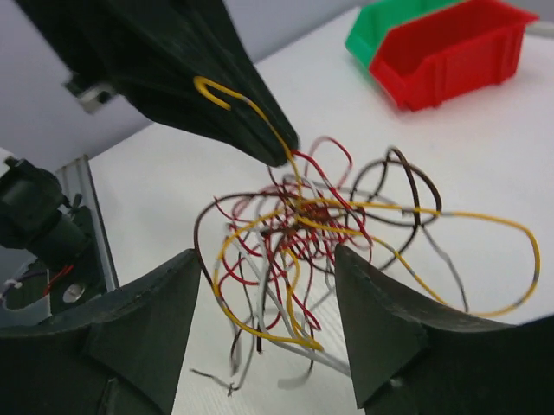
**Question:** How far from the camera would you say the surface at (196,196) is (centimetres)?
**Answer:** about 49.6 centimetres

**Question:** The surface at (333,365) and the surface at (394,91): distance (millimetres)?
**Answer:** about 365 millimetres

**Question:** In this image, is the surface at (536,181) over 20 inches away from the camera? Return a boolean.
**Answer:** false

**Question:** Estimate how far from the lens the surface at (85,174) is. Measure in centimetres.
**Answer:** about 62.9 centimetres

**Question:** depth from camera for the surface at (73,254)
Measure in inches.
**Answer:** about 18.1 inches

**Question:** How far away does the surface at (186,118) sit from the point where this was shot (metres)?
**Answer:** about 0.156 metres

